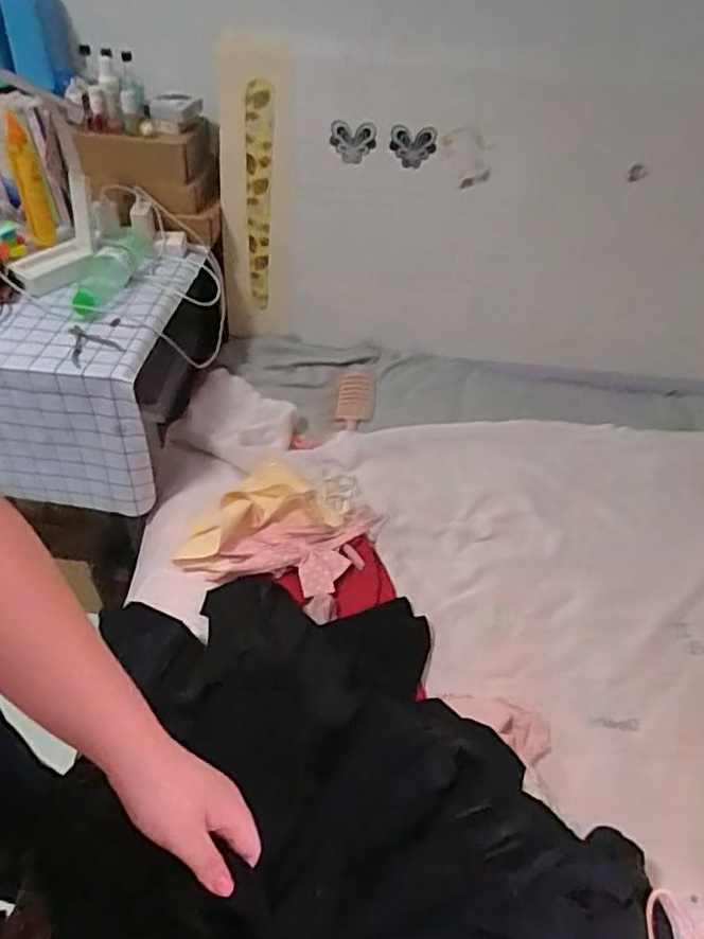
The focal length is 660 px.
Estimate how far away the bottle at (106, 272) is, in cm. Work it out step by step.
Endpoints: (141, 233), (75, 312)
Actual span ~ 17.0 cm
Span in the image = sqrt((141 - 75)**2 + (312 - 233)**2) = 103 px
Depth = focal length * actual span / span in the image = 660 * 17.0 / 103 = 108.9 cm
